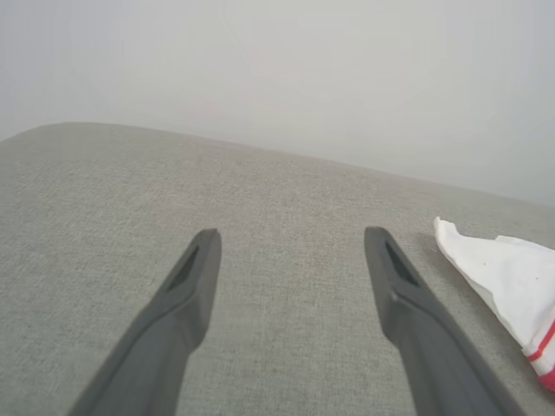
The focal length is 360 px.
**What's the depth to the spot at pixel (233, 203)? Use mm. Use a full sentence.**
From the lens, the spot at pixel (233, 203) is about 314 mm away.

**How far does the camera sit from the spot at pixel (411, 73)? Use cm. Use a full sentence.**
Relative to the camera, the spot at pixel (411, 73) sits at a depth of 53.9 cm.

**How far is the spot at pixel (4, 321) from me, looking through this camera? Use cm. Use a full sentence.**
The distance between the lens and the spot at pixel (4, 321) is 21.0 cm.

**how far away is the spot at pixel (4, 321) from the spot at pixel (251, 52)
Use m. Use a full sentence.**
The vector from the spot at pixel (251, 52) to the spot at pixel (4, 321) has a length of 0.455 m.

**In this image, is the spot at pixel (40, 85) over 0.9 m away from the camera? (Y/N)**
N

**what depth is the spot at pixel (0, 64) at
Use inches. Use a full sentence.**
The distance between the lens and the spot at pixel (0, 64) is 22.2 in.

